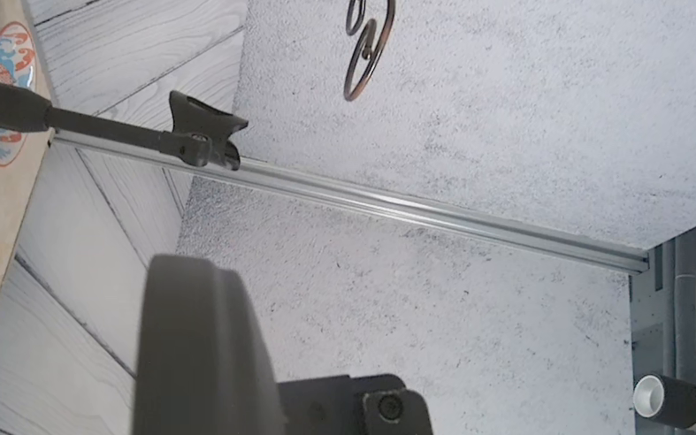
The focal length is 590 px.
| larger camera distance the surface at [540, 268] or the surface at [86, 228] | surface at [540, 268] |
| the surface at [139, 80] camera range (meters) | 0.767 |
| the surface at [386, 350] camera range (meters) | 0.916 |
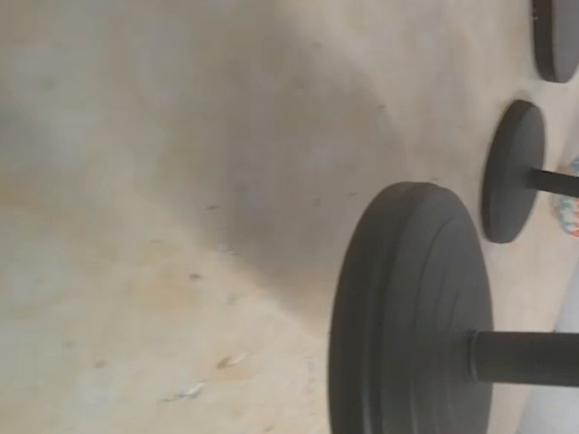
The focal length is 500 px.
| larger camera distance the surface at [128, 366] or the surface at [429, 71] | surface at [429, 71] |
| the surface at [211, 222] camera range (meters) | 0.190 |
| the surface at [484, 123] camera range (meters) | 0.348 |
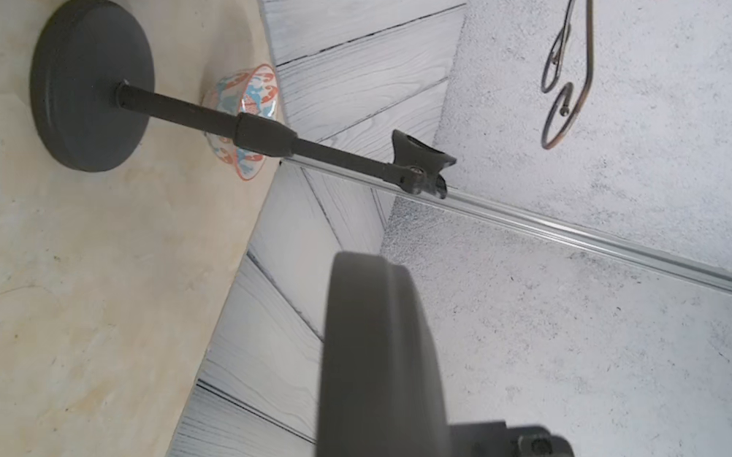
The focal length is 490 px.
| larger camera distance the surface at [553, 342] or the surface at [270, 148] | surface at [553, 342] |
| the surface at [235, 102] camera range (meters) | 0.506 |
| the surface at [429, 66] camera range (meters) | 0.682 |
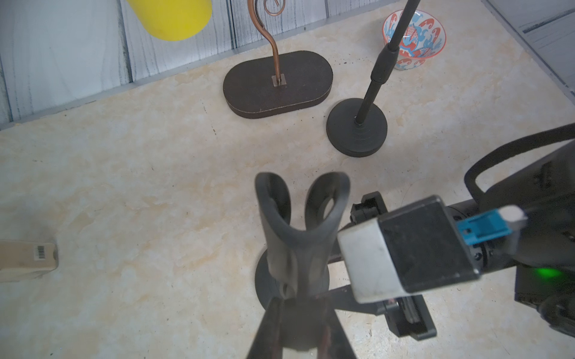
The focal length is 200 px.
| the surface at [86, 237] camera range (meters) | 0.330 |
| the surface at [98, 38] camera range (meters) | 0.343 |
